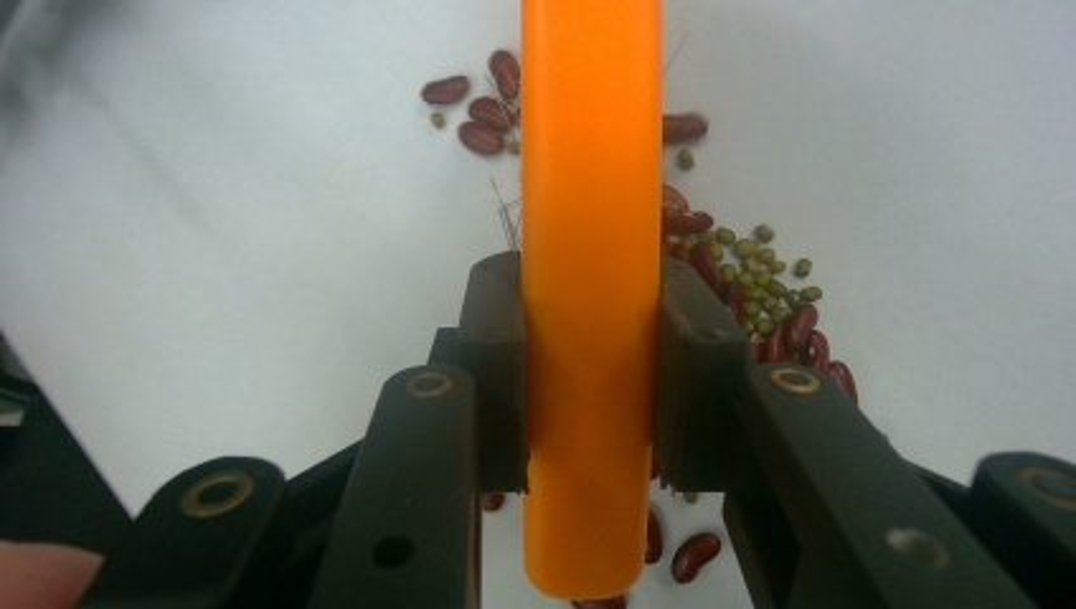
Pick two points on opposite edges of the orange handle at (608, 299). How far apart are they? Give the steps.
Actual size ≈ 1.9 cm
Endpoints: (524, 299), (658, 299)
Size in pixels = 658 - 524 = 134 px
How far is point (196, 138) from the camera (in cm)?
20.9
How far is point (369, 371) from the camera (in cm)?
18.6
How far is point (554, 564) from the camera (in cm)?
8.2
